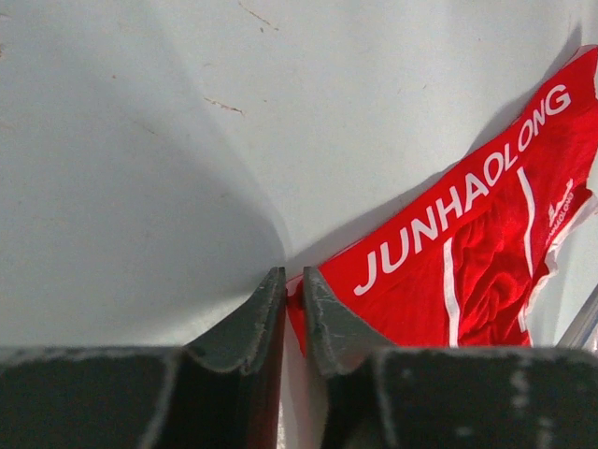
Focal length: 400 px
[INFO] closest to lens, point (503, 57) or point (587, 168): Point (503, 57)
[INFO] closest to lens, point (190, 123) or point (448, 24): Point (190, 123)
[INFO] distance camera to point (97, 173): 10cm
